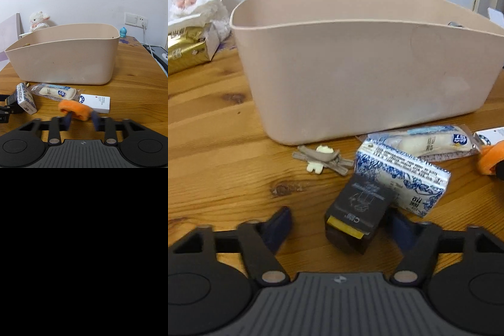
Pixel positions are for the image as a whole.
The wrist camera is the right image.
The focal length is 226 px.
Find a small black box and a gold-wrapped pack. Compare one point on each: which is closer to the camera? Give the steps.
Small black box: at (358, 214), depth ≈ 12.7 cm
Gold-wrapped pack: at (179, 54), depth ≈ 31.1 cm
Compare the depths: 12.7 < 31.1
Closer: small black box
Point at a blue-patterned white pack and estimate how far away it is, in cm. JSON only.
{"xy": [403, 178], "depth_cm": 13.8}
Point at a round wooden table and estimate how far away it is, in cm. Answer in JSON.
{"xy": [189, 148], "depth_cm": 20.9}
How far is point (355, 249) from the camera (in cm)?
14.0
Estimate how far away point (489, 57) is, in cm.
16.7
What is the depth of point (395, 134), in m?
0.206
